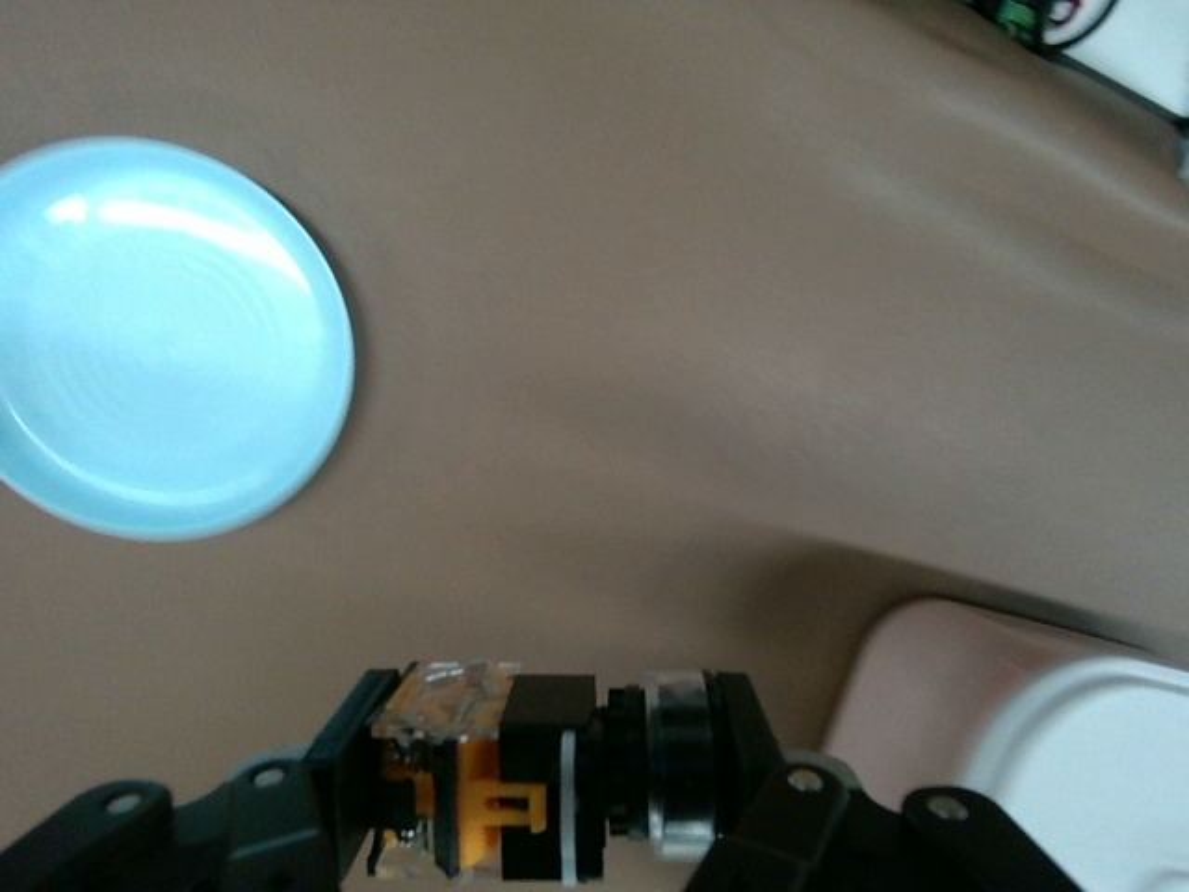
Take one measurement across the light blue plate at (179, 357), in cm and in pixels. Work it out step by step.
Physical size ≈ 18.6 cm
Edges: (176, 147), (176, 537)
Size in pixels = 537 − 147 = 390 px
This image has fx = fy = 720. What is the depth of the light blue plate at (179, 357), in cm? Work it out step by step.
Depth = focal length × physical size ÷ size in pixels = 720 × 18.6 ÷ 390 = 34.3 cm
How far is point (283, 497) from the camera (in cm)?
36.6
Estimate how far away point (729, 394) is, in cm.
41.3
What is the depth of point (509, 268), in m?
0.378
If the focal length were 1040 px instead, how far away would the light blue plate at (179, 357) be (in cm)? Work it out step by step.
Depth = focal length × physical size ÷ size in pixels = 1040 × 18.6 ÷ 390 = 49.6 cm
